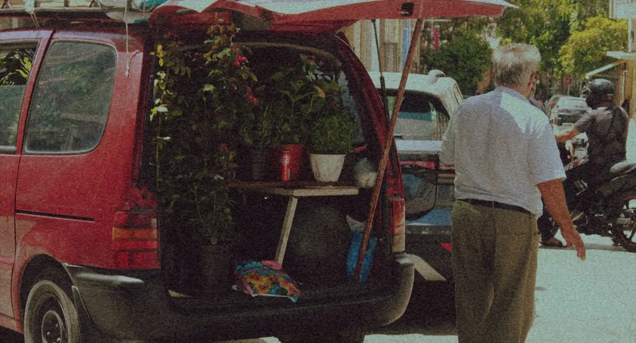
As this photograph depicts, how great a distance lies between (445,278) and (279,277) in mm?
2070

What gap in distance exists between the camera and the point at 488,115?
5.00m

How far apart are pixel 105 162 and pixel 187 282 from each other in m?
0.81

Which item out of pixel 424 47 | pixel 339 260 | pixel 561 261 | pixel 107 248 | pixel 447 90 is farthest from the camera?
pixel 424 47

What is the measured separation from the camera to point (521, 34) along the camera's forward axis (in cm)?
3900

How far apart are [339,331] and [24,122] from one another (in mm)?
2045

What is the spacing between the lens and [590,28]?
71312 mm

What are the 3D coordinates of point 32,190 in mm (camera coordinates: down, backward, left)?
(95, -5105, 1440)

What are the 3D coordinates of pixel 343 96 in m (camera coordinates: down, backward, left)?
(-0.49, -6.52, -0.17)

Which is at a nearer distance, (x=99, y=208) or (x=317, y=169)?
(x=99, y=208)

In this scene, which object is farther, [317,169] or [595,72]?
[595,72]

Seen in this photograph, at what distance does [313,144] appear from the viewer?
5.70m

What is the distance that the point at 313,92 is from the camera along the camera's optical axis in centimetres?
573

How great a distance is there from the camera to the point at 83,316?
15.6 ft

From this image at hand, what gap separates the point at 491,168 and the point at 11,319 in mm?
2665

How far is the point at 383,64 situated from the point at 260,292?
26.0m

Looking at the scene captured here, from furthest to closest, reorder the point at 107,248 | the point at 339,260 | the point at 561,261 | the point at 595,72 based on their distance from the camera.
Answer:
the point at 595,72 → the point at 561,261 → the point at 339,260 → the point at 107,248

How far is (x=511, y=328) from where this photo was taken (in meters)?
5.02

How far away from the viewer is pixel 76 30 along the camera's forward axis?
16.8 feet

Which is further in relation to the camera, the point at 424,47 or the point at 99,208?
the point at 424,47

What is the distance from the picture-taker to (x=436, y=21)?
4078 cm

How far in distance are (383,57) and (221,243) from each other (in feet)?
82.2

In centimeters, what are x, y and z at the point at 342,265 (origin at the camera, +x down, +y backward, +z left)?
(53, -566, -14)
